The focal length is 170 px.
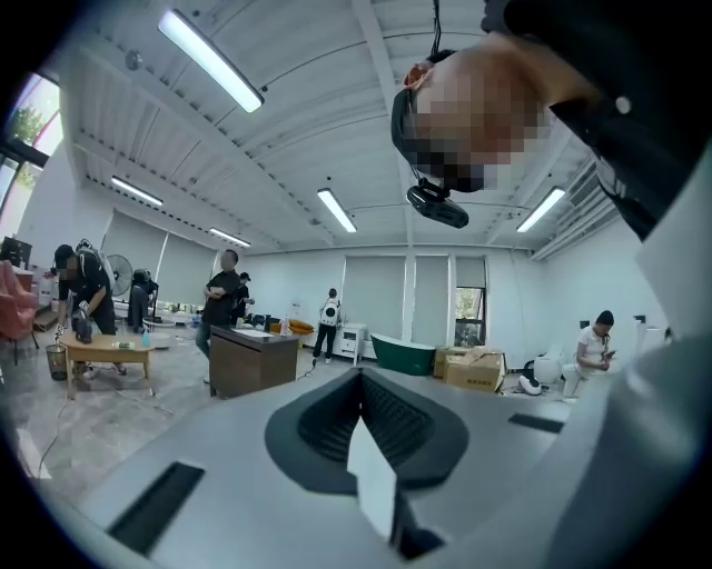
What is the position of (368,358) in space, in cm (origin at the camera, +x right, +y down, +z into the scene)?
(26.1, 163.1, 363.4)

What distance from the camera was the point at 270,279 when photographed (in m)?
4.758

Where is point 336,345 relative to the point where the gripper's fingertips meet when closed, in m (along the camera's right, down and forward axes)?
(-0.435, 1.157, 3.242)

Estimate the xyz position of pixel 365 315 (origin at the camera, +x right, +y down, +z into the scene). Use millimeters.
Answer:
(194, 679, 3948)

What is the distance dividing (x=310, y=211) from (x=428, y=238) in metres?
2.508

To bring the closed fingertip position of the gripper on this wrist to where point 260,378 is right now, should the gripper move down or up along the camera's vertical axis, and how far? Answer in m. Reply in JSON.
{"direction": "down", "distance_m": 0.635}

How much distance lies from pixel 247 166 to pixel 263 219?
1803mm

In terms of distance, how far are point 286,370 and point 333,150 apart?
2.407 metres

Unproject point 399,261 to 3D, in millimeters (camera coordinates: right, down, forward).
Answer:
(1015, -593, 3915)

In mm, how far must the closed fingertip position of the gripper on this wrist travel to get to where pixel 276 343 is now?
1392

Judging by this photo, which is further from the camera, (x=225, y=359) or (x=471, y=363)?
(x=471, y=363)

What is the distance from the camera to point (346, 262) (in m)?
4.320

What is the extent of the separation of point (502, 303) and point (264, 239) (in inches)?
236.36

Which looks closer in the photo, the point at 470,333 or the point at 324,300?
the point at 470,333

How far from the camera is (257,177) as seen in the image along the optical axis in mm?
1851

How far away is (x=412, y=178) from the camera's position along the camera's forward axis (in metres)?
1.974

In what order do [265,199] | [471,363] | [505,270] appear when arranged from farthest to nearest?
[505,270] > [265,199] > [471,363]

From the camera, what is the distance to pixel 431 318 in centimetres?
353.0

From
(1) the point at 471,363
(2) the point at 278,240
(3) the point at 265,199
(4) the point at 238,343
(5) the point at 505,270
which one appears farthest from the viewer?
(2) the point at 278,240

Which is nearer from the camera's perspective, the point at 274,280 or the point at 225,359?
the point at 225,359

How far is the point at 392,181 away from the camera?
2.097 meters

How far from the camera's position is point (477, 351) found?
6.957ft

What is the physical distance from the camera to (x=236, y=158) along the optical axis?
4.915 ft

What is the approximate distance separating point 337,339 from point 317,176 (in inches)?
116.11

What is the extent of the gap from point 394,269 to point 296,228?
2511mm

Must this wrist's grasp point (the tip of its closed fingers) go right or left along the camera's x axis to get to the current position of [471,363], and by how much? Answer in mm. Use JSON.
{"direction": "right", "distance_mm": 1541}

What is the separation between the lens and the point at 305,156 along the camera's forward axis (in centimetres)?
173.4
